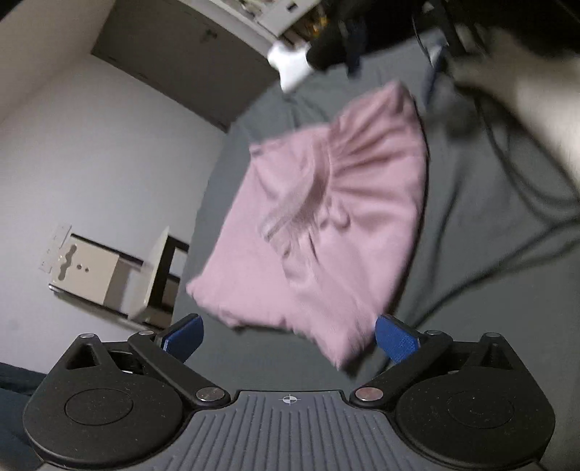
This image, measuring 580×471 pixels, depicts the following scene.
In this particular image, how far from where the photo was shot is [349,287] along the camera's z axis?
269mm

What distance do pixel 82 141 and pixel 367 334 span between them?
208.4cm

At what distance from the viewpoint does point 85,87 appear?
143.8 cm

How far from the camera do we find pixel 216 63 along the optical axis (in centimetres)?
180.9

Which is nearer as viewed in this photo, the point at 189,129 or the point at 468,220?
the point at 468,220

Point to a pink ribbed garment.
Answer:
(326,232)

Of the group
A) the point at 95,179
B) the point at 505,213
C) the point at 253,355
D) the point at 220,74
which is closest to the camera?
the point at 505,213

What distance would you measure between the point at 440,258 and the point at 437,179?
0.086 m

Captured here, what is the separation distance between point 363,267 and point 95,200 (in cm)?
175.9

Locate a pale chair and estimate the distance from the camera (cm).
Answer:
(109, 279), 128.6 cm

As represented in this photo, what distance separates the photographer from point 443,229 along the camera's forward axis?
0.218 metres

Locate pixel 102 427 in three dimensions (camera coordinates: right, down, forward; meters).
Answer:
(-0.045, 0.042, 0.045)

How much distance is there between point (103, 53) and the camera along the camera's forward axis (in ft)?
5.104

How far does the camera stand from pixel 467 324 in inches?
6.90

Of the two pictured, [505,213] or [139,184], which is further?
[139,184]

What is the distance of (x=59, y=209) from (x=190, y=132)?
52.22 inches

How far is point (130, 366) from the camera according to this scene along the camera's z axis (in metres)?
0.082

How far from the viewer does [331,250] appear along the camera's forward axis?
12.13 inches

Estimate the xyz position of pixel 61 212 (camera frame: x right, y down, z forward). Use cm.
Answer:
(-135.7, -25.5, 122.3)

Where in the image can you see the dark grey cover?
(471, 225)
